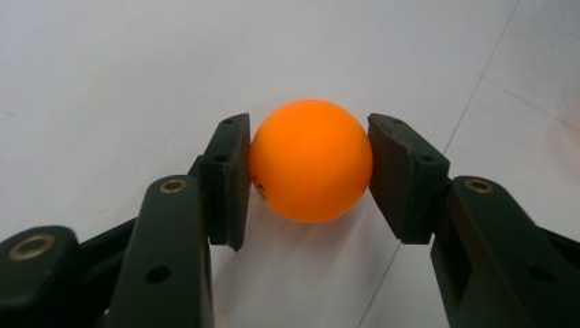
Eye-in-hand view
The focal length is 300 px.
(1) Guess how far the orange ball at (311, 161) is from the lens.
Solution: 7.5 cm.
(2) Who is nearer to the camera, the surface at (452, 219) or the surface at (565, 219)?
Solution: The surface at (452, 219).
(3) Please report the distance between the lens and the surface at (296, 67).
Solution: 14.5 cm.
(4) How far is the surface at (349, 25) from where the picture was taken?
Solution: 15.9 cm.
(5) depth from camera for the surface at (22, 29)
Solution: 13.8 cm.
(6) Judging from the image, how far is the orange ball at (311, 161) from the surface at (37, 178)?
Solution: 10.8 cm.
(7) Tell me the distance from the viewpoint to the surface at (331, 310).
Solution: 10.4 cm.
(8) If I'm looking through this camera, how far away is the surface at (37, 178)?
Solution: 11.2 cm.
